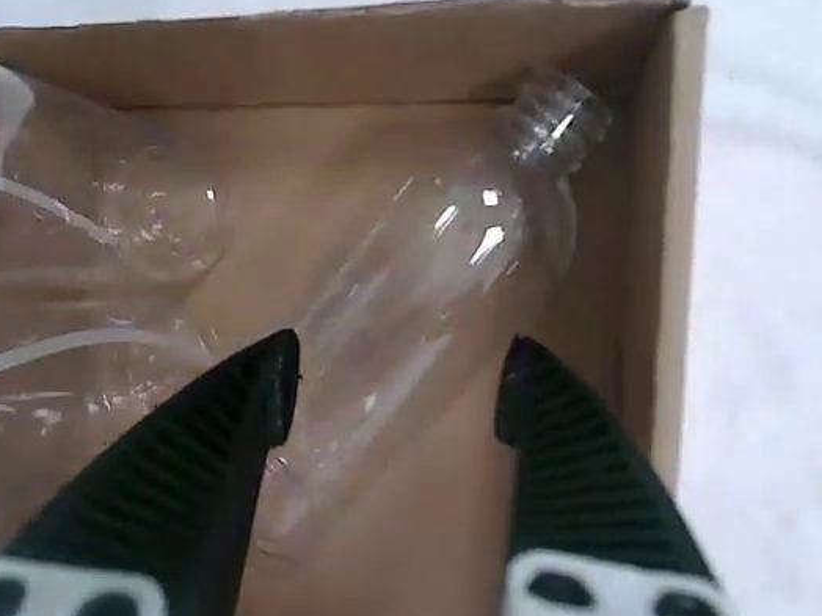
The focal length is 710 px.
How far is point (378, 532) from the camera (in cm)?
20.1
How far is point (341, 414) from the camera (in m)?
0.207
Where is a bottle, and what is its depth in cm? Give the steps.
Position in the image: (435, 289)
Opposite edges: (329, 278), (494, 349)
Span in the image = √((494 − 329)² + (349 − 278)²) = 180 px
Actual span ≈ 5.2 cm
Distance from the camera = focal length × actual span ÷ span in the image = 710 × 5.2 ÷ 180 = 20.5 cm
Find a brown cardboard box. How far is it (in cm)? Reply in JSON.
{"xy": [275, 94], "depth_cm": 21.0}
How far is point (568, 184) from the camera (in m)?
0.190
